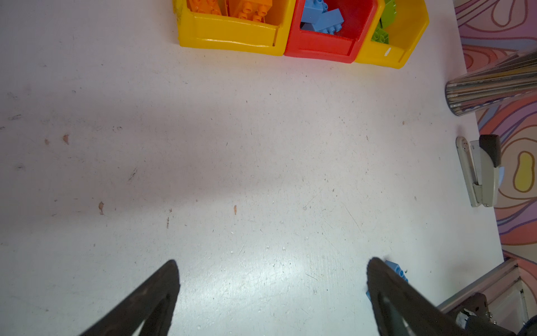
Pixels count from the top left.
Please give the three-axis offset from the jaws to the red bin at (308,44). I need it in millimetres.
50 mm right, 108 mm up, 218 mm forward.
What is the fingertip distance to the yellow bin at (205,30)? I need it in millimetres.
213 mm.
from the fingertips, is the studs-up blue brick at (331,20) under 100 mm away
No.
